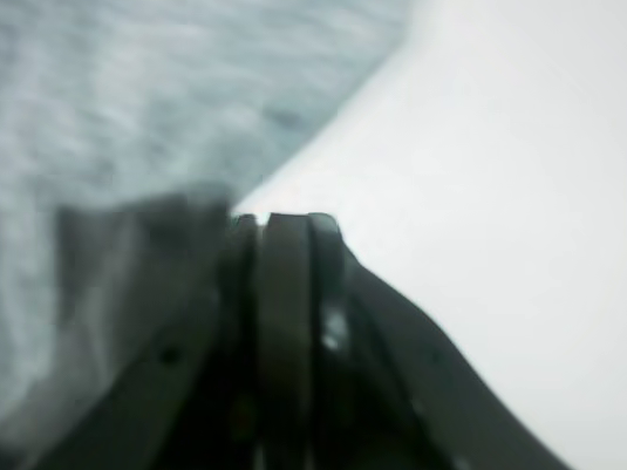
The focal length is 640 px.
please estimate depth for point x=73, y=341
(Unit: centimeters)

13.1 cm

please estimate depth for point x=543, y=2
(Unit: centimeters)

14.7 cm

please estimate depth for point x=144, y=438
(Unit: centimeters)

6.8 cm

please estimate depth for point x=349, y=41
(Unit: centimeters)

14.2 cm

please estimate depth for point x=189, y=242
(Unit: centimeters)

13.5 cm

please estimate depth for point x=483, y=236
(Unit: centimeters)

15.1 cm

